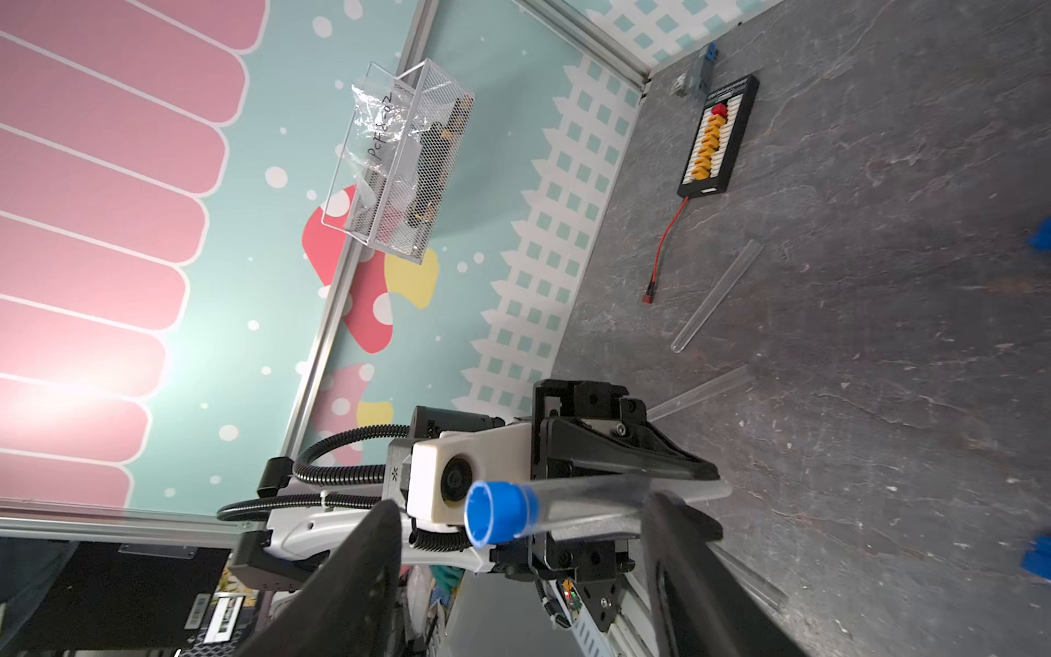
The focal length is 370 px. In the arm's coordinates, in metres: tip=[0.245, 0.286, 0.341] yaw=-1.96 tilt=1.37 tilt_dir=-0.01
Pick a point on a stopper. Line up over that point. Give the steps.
Stopper: at (494, 516)
Going straight down, the gripper lands at: (1013, 597)
Error right in the picture ~ -0.015 m
Error up in the picture ~ 0.005 m
Picture right, in the arm's axes = (cos(yaw), sin(yaw)) = (cos(-1.96), sin(-1.96)) = (-0.379, -0.925)
Picture up, in the arm's axes = (-sin(yaw), cos(yaw)) = (0.925, -0.379)
Move = error right * picture right + error up * picture up = -0.015 * (-0.379, -0.925) + 0.005 * (0.925, -0.379) = (0.010, 0.012) m
Goal = tip + move = (0.245, 0.286) + (0.010, 0.012) = (0.255, 0.298) m
Distance to move = sqrt(0.010**2 + 0.012**2) = 0.016 m
Lined up already (within 0.02 m)? 0.016 < 0.02, so yes
